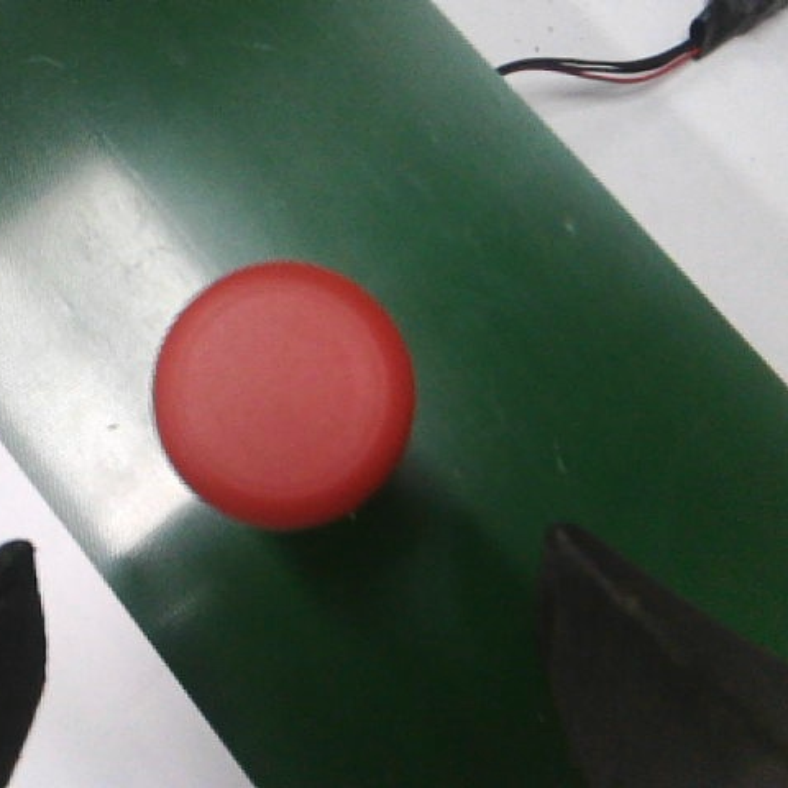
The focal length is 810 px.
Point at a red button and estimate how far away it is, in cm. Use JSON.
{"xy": [284, 393], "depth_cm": 10.0}
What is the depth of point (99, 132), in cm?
20.2
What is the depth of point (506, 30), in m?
0.274
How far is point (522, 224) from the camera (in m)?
0.193
